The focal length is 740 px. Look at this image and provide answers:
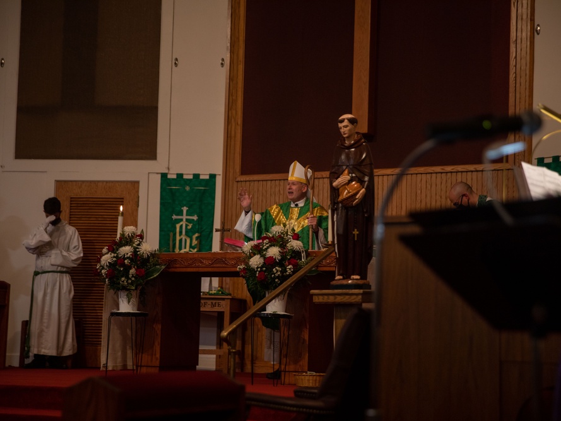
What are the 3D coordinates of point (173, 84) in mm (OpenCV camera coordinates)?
(-1306, -1539, 9143)

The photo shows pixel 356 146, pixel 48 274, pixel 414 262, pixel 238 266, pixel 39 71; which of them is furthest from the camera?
pixel 39 71

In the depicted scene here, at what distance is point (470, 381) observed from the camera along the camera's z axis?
3.00m

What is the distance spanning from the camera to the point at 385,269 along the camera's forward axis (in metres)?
3.34

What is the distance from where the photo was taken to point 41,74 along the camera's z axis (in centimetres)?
933

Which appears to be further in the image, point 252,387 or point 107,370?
point 107,370

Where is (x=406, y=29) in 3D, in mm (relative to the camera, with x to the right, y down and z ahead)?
(1437, -2073, 8505)

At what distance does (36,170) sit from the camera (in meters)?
9.17

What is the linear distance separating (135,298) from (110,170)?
303 centimetres

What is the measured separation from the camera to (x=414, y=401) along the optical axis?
3.09 metres

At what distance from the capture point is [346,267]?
5162 mm

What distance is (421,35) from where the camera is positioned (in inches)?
332

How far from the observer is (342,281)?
5112 mm

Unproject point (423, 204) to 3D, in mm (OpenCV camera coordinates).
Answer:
(1556, -62, 8105)

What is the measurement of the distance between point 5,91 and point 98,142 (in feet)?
4.48

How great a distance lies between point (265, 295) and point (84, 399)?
4075mm

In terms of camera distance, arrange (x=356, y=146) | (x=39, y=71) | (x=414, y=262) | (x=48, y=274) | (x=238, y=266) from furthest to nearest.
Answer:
(x=39, y=71), (x=48, y=274), (x=238, y=266), (x=356, y=146), (x=414, y=262)

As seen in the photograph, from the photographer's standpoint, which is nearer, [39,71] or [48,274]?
[48,274]

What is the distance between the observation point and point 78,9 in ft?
30.8

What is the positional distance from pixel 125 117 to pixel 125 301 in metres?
3.39

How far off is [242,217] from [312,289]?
6.55ft

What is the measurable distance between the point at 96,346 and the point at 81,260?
1060 millimetres
